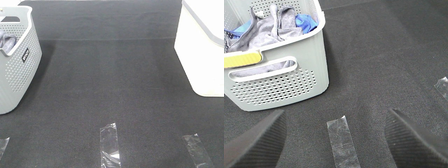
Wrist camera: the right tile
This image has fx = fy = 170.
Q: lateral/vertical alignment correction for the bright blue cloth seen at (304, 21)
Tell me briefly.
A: Jog 3.3 inches to the left and 1.6 inches up.
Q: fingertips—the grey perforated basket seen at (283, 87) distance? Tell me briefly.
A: Around 10.5 inches to the grey perforated basket seen at (283, 87).
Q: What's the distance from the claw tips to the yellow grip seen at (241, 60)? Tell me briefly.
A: I estimate 8.8 inches.
